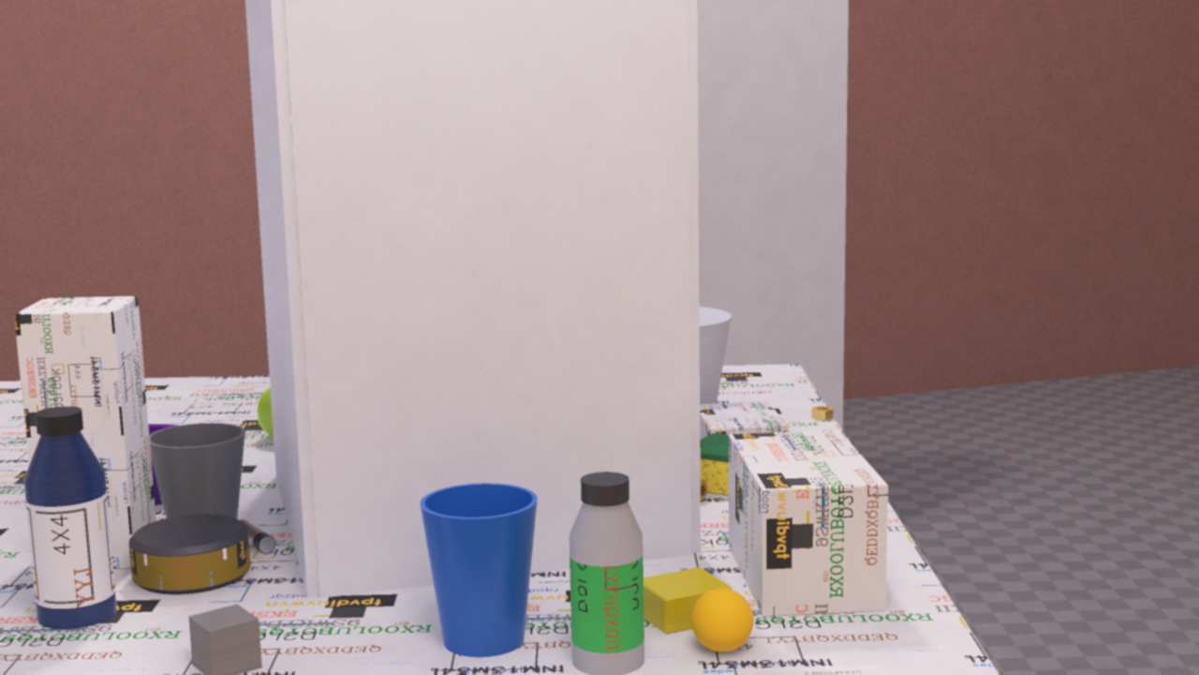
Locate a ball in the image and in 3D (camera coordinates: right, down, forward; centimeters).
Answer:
(722, 620), at (7.7, 17.6, 96.0)

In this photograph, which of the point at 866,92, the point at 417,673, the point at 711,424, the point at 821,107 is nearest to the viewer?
the point at 417,673

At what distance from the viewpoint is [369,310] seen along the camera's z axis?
41.58 inches

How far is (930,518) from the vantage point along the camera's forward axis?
3514 millimetres

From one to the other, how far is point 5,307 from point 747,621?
3321 millimetres

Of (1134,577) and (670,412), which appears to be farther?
(1134,577)

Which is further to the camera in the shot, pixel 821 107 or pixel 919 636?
pixel 821 107

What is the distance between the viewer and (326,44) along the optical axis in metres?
1.015

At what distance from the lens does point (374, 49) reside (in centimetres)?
102.4

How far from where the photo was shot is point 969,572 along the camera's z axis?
317.4 cm

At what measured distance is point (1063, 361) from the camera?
4.815 meters

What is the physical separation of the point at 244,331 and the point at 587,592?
3258 millimetres

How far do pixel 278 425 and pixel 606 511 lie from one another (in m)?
0.440

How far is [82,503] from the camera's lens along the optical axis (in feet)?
3.367

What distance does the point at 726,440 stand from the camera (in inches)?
52.65

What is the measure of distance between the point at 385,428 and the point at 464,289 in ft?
0.368

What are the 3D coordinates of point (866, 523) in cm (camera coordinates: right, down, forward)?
(17.8, 12.4, 102.7)

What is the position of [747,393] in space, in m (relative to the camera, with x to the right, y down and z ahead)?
(0.158, 0.060, 1.651)

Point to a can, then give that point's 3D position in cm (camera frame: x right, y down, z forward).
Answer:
(189,554), at (-29.0, 15.3, 108.8)
